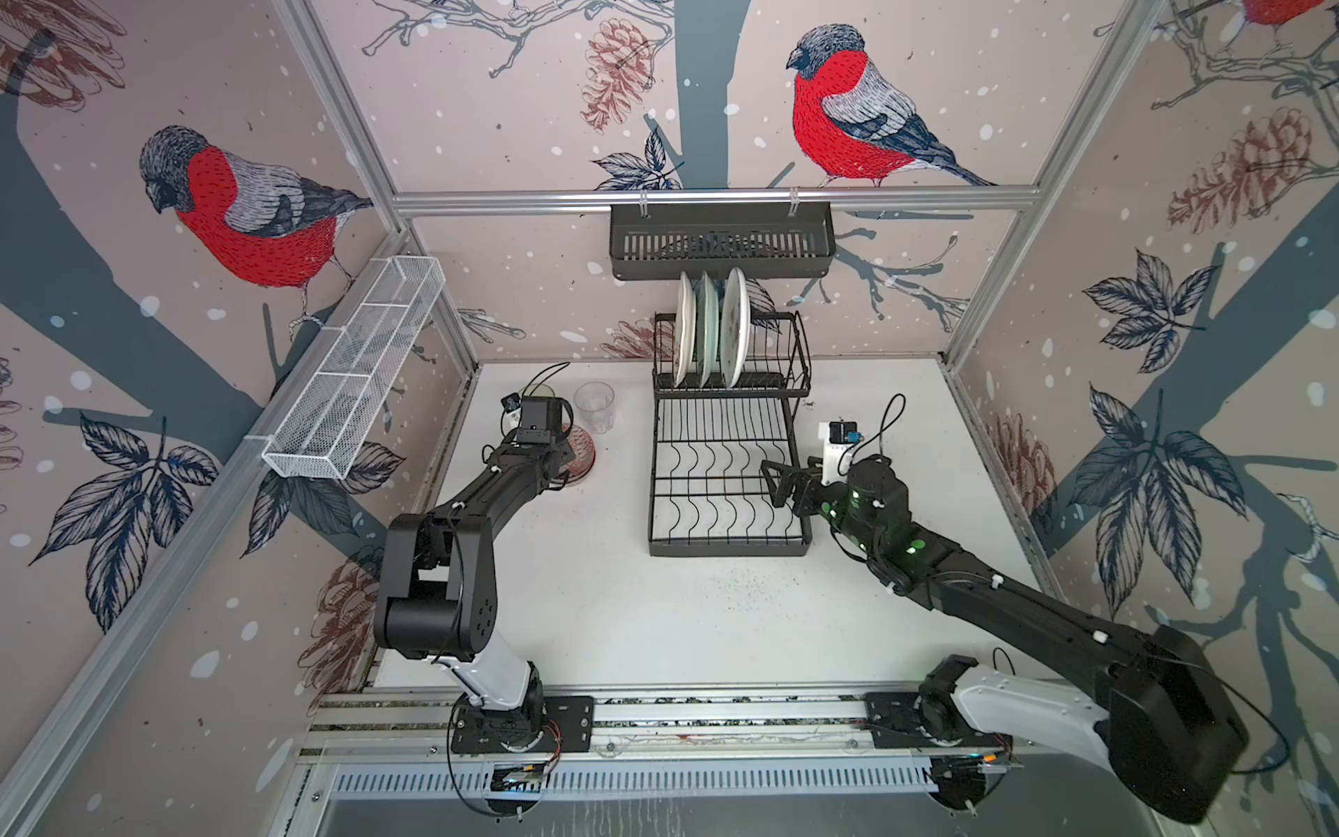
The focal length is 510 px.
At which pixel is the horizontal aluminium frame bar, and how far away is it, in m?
(404, 201), 0.944 m
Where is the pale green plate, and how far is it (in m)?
(707, 312), 0.780 m
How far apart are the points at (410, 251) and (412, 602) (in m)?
0.769
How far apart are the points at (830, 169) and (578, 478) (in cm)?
74.3
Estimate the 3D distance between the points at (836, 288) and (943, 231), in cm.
23.4
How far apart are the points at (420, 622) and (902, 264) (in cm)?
106.3
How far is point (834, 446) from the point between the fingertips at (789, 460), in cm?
11.5
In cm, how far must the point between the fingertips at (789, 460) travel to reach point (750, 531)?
18.3
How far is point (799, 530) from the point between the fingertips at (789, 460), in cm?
18.8
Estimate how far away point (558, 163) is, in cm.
91.7
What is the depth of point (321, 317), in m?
0.798
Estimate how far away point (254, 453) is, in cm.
62.7
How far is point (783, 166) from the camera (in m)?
0.933
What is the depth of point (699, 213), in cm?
94.2
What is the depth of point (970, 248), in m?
1.049
